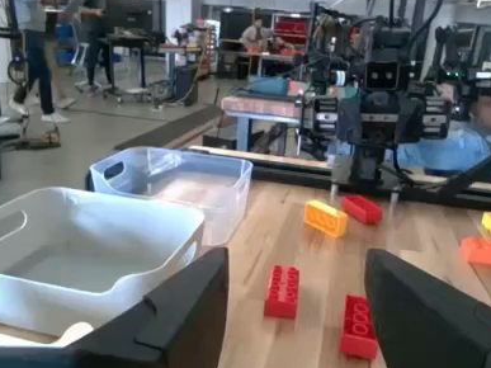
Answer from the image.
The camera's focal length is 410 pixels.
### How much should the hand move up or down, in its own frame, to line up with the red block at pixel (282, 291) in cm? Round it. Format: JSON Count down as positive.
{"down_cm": 17}

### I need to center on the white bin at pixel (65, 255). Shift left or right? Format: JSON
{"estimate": "left"}

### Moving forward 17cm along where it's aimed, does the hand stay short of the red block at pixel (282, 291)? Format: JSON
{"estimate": true}

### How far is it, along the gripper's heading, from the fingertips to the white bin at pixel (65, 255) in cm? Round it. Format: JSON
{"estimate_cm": 31}

